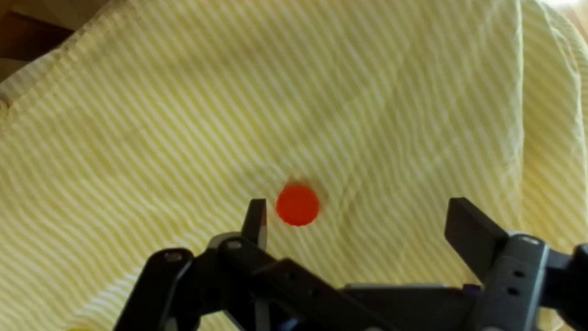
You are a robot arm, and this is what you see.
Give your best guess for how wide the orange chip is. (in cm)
3.3 cm.

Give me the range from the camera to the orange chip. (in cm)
25.2 cm.

